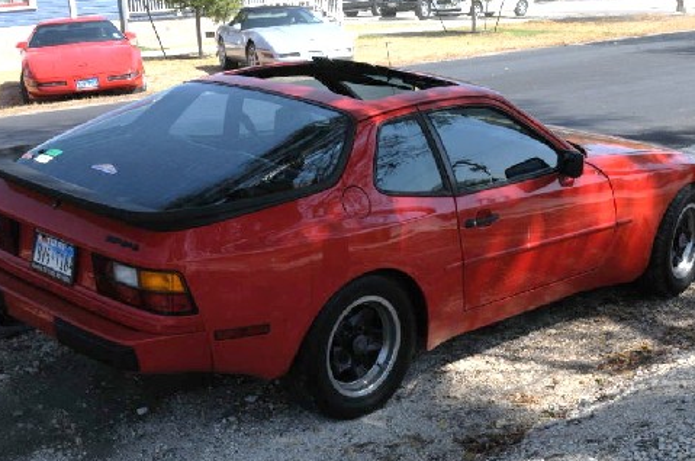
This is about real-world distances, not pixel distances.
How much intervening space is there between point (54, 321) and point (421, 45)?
23172 mm

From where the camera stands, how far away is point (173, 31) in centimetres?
2736

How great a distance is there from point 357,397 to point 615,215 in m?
1.96

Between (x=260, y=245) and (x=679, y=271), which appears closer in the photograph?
(x=260, y=245)

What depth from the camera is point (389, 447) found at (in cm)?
446

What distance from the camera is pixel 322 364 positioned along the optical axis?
4483 millimetres

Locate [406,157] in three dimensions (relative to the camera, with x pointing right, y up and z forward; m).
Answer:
(0.28, 0.34, 4.87)

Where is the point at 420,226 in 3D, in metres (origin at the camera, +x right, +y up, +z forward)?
(0.33, 0.02, 4.72)

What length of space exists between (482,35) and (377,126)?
26001 millimetres

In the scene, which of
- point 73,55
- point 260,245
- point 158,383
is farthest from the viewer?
point 73,55

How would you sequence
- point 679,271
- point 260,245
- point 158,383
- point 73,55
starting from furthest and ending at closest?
1. point 73,55
2. point 679,271
3. point 158,383
4. point 260,245

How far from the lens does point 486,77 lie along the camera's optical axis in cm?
1918

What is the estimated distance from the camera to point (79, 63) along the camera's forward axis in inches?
673

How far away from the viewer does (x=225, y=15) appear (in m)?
24.0

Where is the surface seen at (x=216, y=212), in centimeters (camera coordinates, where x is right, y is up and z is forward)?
(-52, 7, 413)

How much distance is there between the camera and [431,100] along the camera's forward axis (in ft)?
16.7

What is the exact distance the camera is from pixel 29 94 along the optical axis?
17.3 metres

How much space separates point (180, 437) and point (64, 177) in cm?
126

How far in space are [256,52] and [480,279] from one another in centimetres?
1578

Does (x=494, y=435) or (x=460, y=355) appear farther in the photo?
(x=460, y=355)

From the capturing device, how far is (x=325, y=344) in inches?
176

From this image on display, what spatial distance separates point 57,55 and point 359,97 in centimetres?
1329

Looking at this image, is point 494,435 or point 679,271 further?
point 679,271
